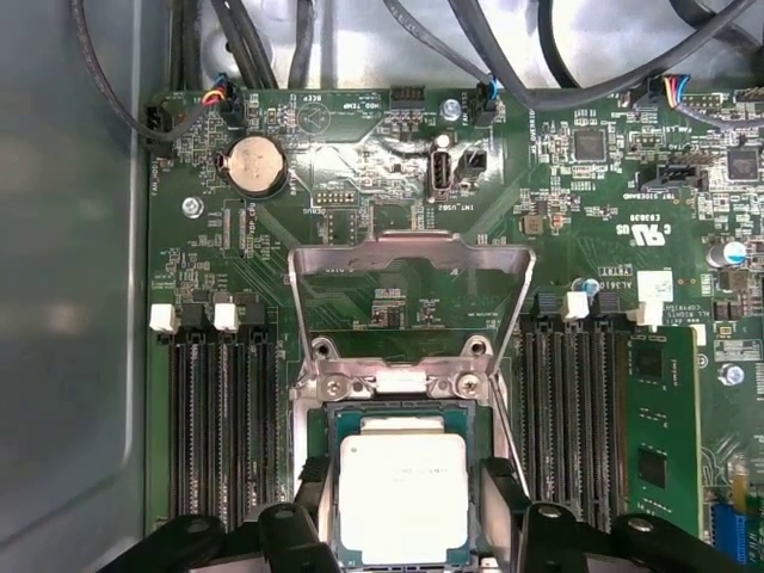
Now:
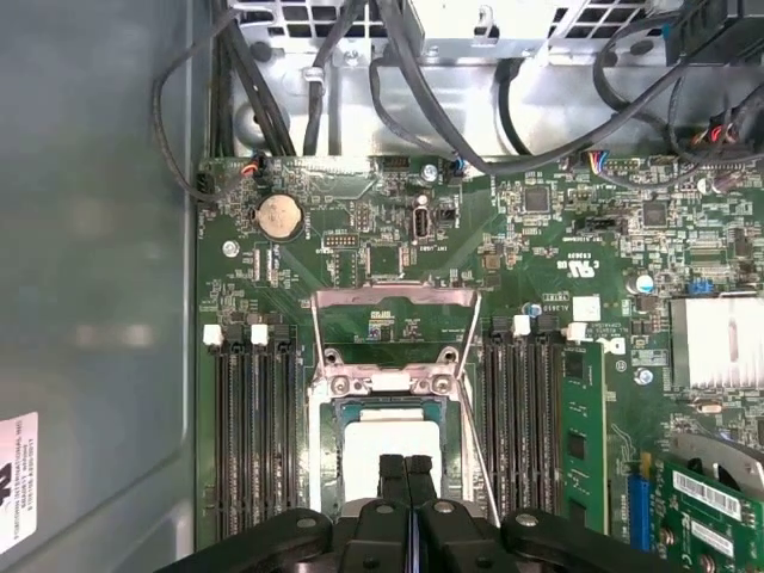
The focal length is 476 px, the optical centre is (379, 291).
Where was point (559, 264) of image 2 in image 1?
[619, 228]
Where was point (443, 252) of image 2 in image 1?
[469, 212]
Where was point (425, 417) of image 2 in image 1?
[446, 427]
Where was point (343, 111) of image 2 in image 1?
[339, 39]
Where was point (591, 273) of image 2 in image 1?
[661, 241]
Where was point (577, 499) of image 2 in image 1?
hidden
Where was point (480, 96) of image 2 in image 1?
[513, 20]
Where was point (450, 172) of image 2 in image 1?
[479, 106]
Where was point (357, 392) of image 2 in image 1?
[357, 394]
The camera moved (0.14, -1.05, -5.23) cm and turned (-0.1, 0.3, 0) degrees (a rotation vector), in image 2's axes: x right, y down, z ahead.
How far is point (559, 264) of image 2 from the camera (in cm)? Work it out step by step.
Same point in image 1: (619, 228)
Lens distortion: small
Corrected for the turn = (619, 228) rotated by (0.1, -0.3, 0) degrees = (616, 227)
Disparity in x = 616 - 559 = 57 px
Pixels from centre = 616 - 379 = 237 px
Depth = (focal length × move right - pixels from centre × move ahead) / disparity = (476 × 0.14 - 237 × (-5.23)) / 57 = (66.64 - (-1239.51)) / 57 = 1306.15 / 57 = 22.9 cm
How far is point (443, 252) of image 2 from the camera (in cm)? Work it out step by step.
Same point in image 1: (469, 212)
Lens distortion: small
Corrected for the turn = (469, 212) rotated by (0.1, -0.3, 0) degrees = (466, 211)
Disparity in y = 211 - 252 = -41 px
Pixels from centre = 211 - 291 = -80 px
Depth = (focal length × move down - pixels from centre × move ahead) / disparity = (476 × (-1.05) - (-80) × (-5.23)) / (-41) = (-499.8 - 418.4) / (-41) = -918.2 / (-41) = 22.4 cm
